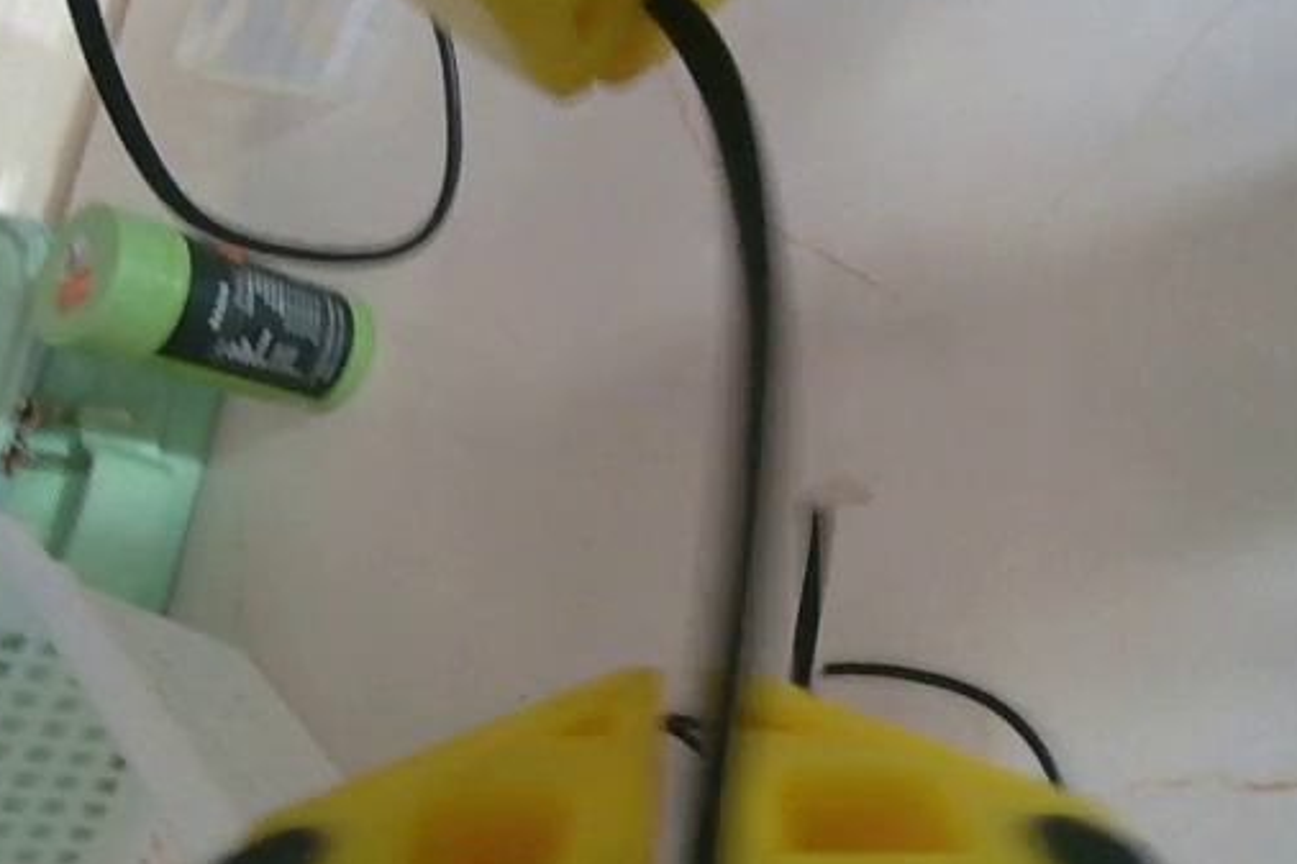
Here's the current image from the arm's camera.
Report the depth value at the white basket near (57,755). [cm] 36.2 centimeters.
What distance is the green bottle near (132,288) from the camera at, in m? 0.314 meters.
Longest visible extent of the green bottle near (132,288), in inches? 4.5 inches.
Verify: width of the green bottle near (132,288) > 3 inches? Nope.
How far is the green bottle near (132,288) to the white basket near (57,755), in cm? 18.1 centimeters.
